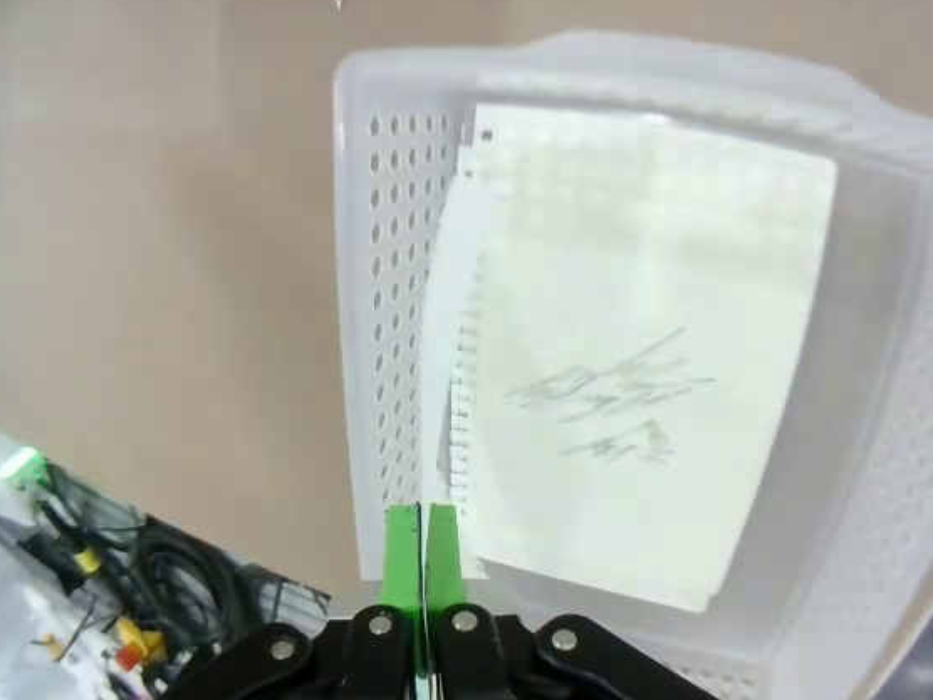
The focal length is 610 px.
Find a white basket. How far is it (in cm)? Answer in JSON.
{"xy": [900, 390], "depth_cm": 19.9}
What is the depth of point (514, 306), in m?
0.254
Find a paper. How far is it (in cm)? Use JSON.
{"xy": [650, 269], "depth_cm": 22.8}
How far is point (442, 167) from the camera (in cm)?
22.6
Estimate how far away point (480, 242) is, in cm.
24.5
